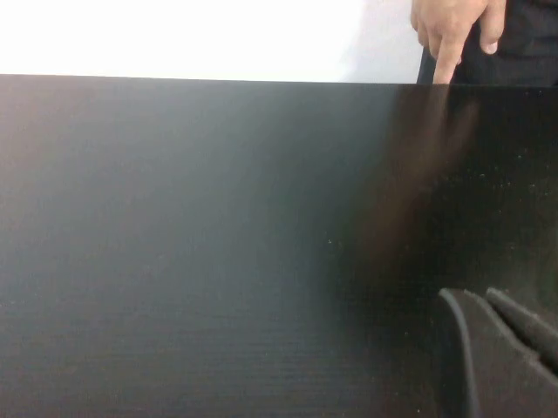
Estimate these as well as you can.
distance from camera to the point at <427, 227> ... 364 millimetres
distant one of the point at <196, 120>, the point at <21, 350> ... the point at <196, 120>
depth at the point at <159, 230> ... 383 millimetres
